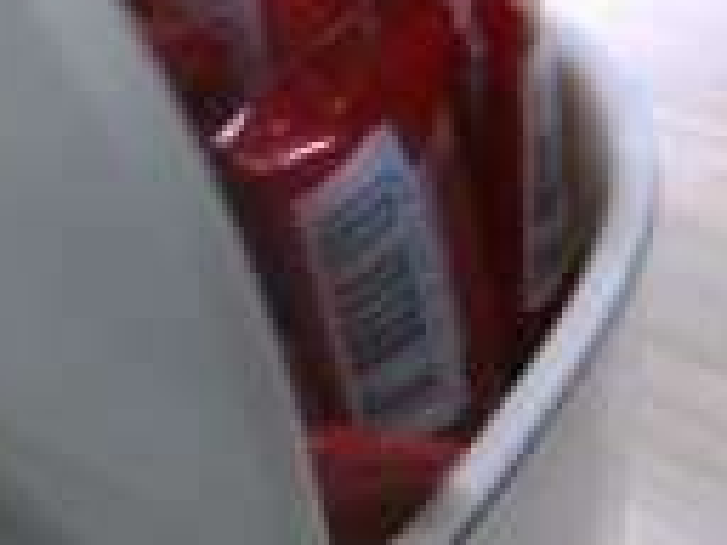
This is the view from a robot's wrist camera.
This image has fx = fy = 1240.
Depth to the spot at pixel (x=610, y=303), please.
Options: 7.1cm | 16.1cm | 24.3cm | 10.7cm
10.7cm
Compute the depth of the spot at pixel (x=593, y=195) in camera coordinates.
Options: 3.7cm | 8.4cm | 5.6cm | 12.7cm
12.7cm
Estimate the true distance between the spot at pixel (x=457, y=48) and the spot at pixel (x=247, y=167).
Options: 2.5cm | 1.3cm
2.5cm
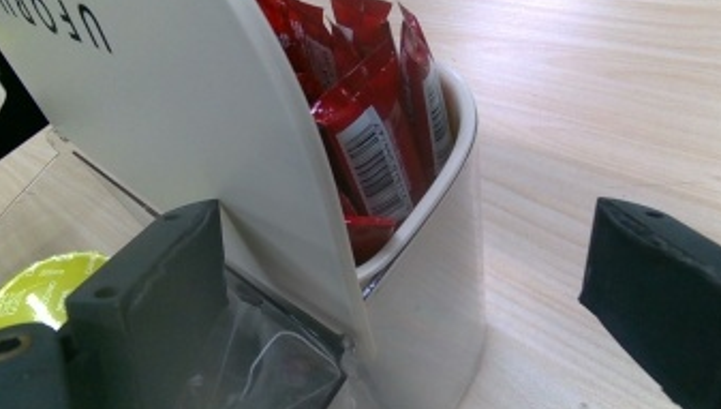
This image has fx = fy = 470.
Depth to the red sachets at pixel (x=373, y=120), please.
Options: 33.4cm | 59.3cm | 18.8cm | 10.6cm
10.6cm
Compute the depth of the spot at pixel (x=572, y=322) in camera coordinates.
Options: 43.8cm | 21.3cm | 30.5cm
21.3cm
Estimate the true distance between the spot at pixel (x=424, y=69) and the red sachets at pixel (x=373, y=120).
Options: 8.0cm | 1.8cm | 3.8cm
1.8cm
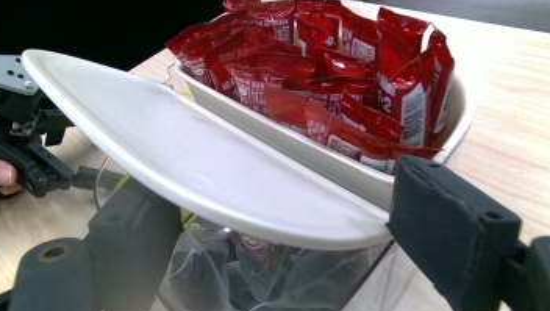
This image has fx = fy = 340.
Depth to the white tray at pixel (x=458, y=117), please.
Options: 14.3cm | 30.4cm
14.3cm
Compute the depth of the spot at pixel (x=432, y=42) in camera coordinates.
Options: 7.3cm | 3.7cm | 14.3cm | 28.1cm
14.3cm
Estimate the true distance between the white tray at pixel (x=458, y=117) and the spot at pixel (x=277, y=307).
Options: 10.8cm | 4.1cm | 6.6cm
10.8cm
